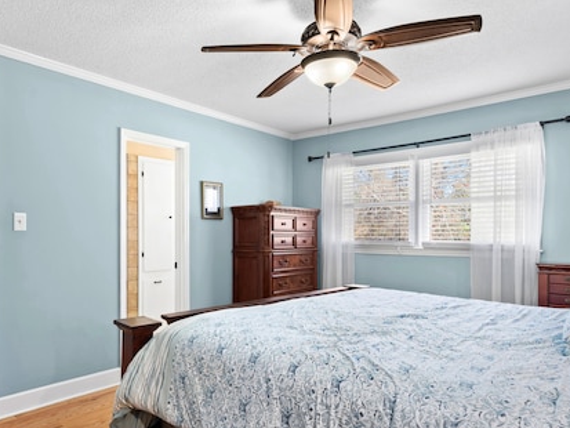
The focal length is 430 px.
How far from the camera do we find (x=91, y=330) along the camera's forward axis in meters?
3.19

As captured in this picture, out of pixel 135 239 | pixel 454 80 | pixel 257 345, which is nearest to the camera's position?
pixel 257 345

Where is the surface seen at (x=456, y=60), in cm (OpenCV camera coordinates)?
(122, -111, 338)

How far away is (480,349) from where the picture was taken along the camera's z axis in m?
1.60

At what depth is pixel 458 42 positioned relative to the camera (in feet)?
10.1

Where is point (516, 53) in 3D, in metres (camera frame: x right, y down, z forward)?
(1.59, -1.11, 3.31)

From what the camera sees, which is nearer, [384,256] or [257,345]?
[257,345]

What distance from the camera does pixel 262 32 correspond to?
2.75 meters

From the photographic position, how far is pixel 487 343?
1.72 metres

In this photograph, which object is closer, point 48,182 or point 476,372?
point 476,372

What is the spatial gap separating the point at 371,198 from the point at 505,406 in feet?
12.9

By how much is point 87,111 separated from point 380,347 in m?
2.88

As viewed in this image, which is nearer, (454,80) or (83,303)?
(83,303)

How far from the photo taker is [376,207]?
4.92 m

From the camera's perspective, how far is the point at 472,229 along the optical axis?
169 inches

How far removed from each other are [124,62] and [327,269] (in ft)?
10.2

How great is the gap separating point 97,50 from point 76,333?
2.10m

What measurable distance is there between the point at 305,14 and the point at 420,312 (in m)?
1.78

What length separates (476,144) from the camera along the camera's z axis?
169 inches

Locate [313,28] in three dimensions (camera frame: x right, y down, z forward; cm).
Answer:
(13, -92, 221)

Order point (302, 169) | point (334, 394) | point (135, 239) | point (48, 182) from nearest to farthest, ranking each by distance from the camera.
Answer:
point (334, 394) < point (48, 182) < point (135, 239) < point (302, 169)

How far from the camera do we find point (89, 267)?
3.20m

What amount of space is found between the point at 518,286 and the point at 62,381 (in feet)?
12.6
